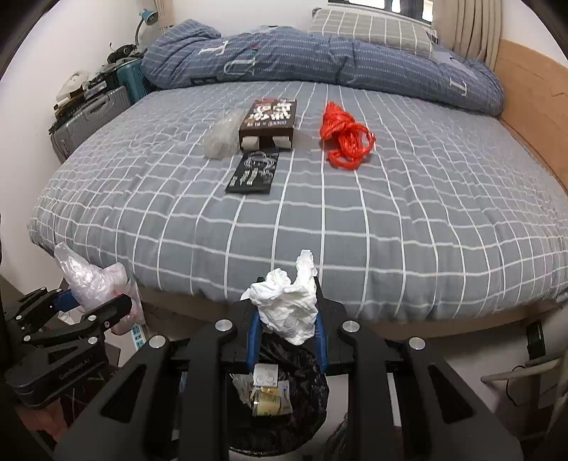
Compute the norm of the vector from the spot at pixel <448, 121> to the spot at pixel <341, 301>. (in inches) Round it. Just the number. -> 31
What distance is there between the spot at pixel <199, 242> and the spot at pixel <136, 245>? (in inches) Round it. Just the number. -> 4
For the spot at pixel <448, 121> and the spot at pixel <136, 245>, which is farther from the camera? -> spot at pixel <448, 121>
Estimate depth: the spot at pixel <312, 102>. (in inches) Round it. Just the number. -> 22
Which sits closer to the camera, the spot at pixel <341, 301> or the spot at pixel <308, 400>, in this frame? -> spot at pixel <341, 301>
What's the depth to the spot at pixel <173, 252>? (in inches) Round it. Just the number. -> 9
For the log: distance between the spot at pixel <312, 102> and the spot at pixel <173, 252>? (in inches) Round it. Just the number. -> 22
